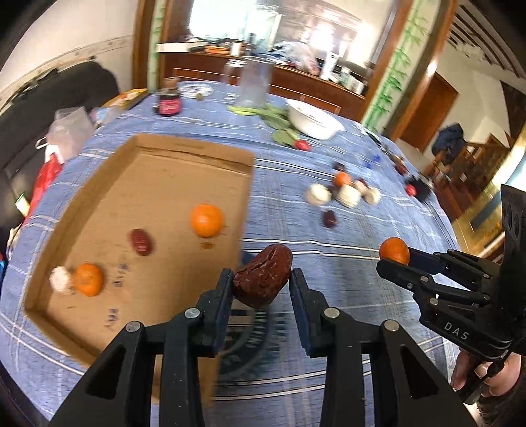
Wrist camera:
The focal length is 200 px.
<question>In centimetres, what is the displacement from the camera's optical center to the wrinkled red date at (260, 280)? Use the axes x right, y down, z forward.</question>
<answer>(-0.1, 3.2, 10.6)</answer>
